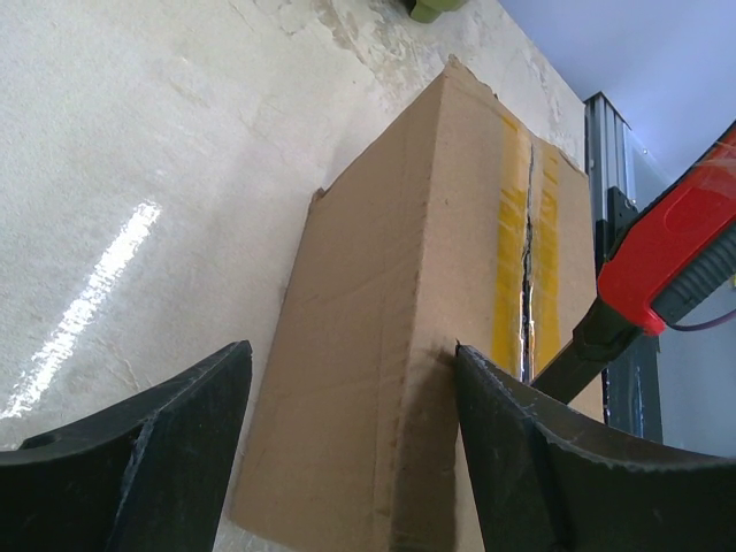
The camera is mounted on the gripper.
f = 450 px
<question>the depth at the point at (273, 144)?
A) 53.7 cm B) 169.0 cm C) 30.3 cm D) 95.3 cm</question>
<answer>C)</answer>
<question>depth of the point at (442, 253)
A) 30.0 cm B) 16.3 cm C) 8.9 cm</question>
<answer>B)</answer>
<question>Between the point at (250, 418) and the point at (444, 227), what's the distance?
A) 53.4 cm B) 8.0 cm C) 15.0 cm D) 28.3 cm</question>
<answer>C)</answer>
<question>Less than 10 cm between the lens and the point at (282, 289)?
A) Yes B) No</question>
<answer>B)</answer>
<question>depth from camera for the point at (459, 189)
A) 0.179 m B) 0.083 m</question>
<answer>A)</answer>
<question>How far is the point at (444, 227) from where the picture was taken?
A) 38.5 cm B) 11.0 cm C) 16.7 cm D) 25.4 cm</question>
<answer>C)</answer>
